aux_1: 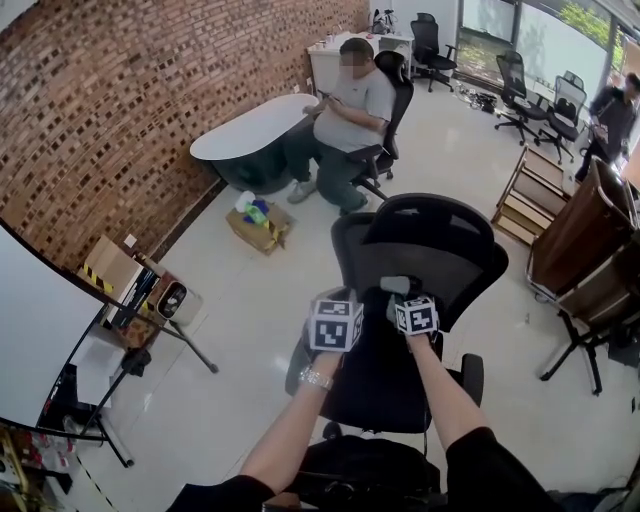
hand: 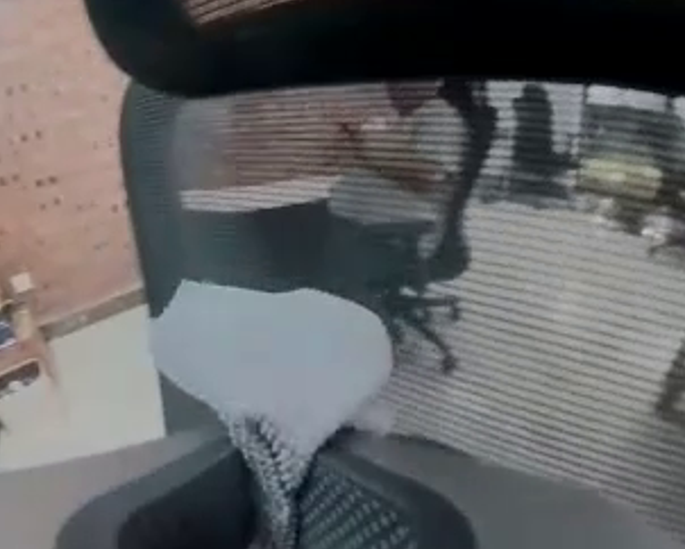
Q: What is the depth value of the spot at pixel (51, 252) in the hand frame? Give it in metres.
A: 1.34 metres
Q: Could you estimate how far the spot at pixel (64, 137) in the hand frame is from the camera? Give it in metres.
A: 1.23 metres
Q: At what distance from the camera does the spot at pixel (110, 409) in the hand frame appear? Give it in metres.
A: 1.20 metres
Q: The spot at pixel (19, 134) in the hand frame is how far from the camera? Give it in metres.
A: 1.06 metres
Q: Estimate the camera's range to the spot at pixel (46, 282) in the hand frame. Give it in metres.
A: 1.36 metres
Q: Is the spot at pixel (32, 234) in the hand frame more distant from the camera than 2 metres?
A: Nope
